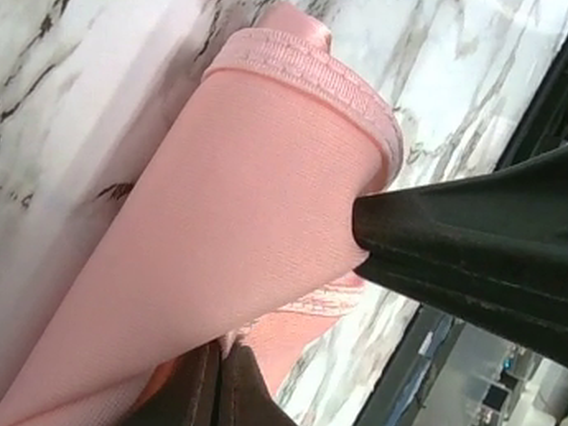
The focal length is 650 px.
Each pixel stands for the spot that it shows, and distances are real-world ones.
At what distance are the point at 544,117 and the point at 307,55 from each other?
13.98 inches

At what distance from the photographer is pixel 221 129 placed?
0.11 m

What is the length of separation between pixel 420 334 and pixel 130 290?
0.31 metres

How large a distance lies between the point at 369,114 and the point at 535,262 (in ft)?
0.12

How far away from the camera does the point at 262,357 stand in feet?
0.51

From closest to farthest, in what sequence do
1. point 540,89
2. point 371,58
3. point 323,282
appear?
1. point 323,282
2. point 371,58
3. point 540,89

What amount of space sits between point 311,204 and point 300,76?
21mm

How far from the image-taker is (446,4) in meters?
0.22

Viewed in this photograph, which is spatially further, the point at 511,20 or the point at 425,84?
the point at 511,20

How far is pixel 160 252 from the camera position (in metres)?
0.11

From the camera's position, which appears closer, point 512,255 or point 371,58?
point 512,255

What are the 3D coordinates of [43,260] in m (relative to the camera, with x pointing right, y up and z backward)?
(-0.040, -0.008, -0.104)

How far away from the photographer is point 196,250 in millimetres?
106

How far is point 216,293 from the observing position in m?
0.11

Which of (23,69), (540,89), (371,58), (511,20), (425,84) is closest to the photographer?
(23,69)

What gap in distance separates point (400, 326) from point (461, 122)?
10.9 centimetres

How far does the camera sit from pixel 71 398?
0.10 metres

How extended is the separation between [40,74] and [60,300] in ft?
0.13

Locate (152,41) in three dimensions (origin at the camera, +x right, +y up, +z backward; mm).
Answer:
(-22, 28, -110)

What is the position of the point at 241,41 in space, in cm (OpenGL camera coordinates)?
(-0.8, 2.9, -11.4)

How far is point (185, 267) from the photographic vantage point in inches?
4.17

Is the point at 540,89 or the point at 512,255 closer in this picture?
the point at 512,255

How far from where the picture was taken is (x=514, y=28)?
0.991 ft
